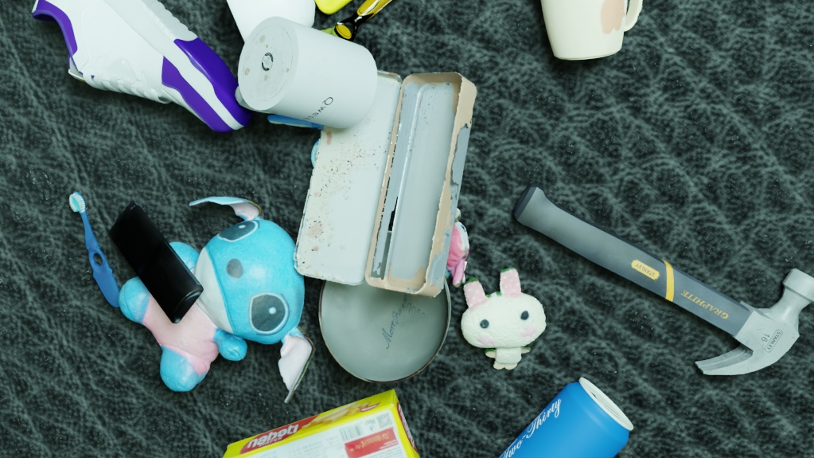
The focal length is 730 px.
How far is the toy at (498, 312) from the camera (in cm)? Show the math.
Edges: (509, 267), (509, 369)
Actual size ≈ 10.6 cm
Size in pixels = 369 - 267 = 102 px
Depth = focal length · actual size / size in pixels = 730 · 10.6 / 102 = 75.9 cm
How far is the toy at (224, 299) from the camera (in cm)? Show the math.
Edges: (194, 200), (193, 388)
Actual size ≈ 18.9 cm
Size in pixels = √((194 - 193)² + (388 - 200)²) = 188 px
Depth = focal length · actual size / size in pixels = 730 · 18.9 / 188 = 73.4 cm
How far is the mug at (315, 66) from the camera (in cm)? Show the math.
Edges: (239, 57), (376, 91)
Actual size ≈ 13.1 cm
Size in pixels = √((376 - 239)² + (91 - 57)²) = 141 px
Depth = focal length · actual size / size in pixels = 730 · 13.1 / 141 = 67.8 cm
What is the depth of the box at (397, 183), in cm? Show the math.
Edges: (418, 73), (382, 289)
Actual size ≈ 21.3 cm
Size in pixels = √((418 - 382)² + (289 - 73)²) = 219 px
Depth = focal length · actual size / size in pixels = 730 · 21.3 / 219 = 71.0 cm
